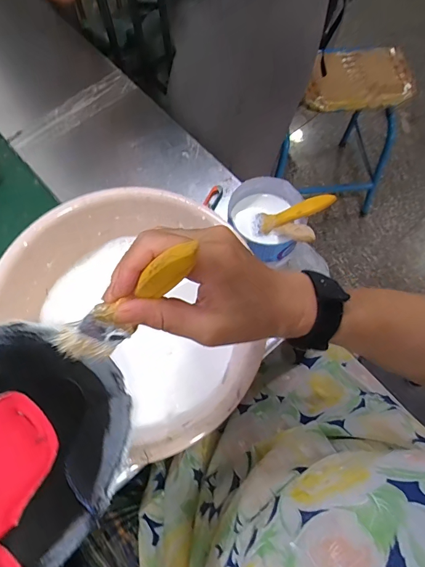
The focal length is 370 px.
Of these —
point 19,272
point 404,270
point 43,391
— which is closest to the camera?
point 43,391

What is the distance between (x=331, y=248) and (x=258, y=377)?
0.94 m

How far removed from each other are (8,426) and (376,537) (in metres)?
0.26

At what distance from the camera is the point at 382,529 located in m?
0.22

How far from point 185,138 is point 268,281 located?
0.47 meters

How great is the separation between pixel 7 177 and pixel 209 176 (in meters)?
0.36

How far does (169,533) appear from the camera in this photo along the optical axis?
1.502ft

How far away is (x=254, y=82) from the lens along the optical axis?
60.1 cm

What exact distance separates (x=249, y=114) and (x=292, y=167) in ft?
3.06

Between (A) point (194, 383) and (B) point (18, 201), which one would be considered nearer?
(A) point (194, 383)

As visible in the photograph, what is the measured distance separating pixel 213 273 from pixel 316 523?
186mm

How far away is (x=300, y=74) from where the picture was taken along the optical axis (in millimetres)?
599

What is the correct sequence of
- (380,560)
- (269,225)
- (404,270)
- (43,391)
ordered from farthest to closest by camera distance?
(404,270) > (269,225) > (43,391) > (380,560)

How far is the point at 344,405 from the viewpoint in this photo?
0.51 metres

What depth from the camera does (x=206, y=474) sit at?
51.4 cm

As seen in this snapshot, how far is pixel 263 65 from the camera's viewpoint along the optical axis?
0.58 m

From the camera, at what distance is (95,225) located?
49.2cm

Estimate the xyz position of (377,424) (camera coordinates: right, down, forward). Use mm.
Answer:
(207, 178, 471)

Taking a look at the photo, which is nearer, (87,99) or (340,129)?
(87,99)

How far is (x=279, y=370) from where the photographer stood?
57.2cm

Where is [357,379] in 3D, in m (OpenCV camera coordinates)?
(0.215, 0.142, 0.554)

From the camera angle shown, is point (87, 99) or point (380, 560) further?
point (87, 99)

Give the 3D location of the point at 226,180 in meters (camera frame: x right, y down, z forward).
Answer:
(0.024, -0.171, 0.620)
